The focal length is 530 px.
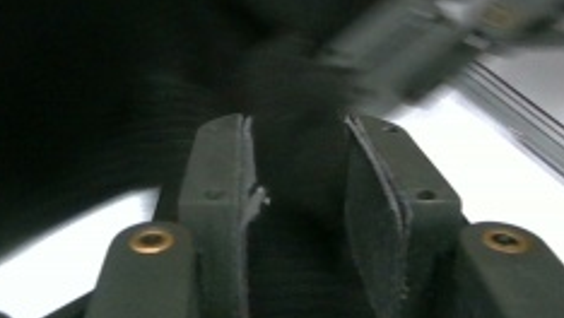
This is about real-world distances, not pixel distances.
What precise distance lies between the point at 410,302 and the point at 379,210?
14mm

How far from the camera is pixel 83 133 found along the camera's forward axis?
13.4 cm

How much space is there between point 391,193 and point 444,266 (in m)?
0.012

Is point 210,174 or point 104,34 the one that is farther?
point 104,34

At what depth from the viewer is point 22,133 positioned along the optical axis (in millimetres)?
129

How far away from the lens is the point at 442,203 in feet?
0.243

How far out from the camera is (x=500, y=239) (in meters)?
0.072

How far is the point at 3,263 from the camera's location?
0.129m

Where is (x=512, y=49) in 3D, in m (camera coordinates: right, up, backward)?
(0.059, 0.028, -0.136)

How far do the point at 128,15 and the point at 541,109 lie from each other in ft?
0.475

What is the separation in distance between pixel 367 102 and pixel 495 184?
0.067 meters

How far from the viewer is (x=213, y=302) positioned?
0.233ft

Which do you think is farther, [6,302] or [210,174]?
[6,302]

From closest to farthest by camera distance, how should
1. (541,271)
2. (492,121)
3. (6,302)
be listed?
(541,271), (6,302), (492,121)

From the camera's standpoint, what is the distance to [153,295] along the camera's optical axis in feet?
0.198

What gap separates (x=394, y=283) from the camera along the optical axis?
0.076 metres

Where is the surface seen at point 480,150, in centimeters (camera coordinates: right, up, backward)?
(6.6, 0.3, -18.0)
